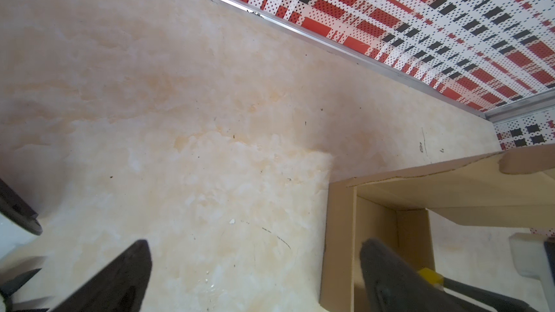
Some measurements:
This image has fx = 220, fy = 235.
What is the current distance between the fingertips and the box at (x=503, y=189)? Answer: approx. 9.8 inches
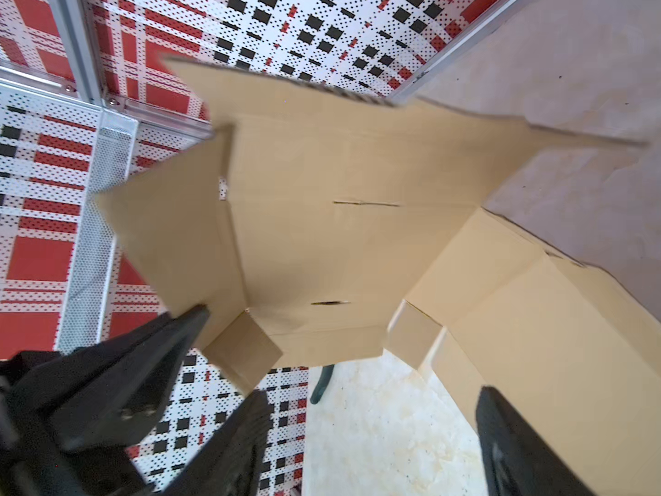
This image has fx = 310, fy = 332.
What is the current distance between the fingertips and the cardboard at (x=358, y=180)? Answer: approx. 4.2 inches
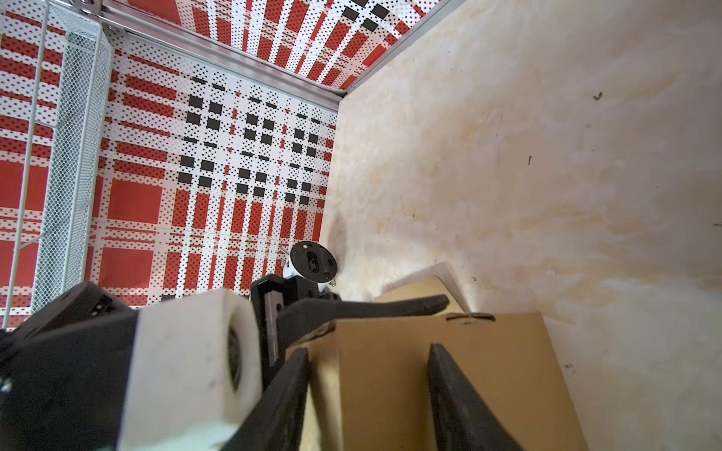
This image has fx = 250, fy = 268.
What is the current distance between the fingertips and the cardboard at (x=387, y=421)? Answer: approx. 0.8 inches
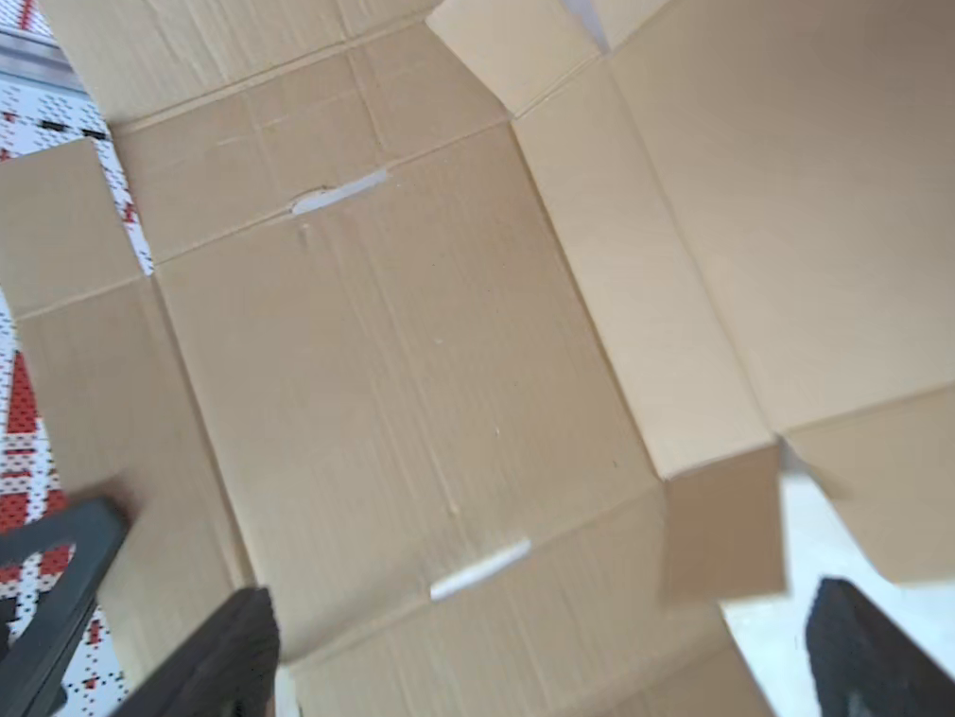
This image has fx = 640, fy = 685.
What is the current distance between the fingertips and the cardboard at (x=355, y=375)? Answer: approx. 6.5 inches
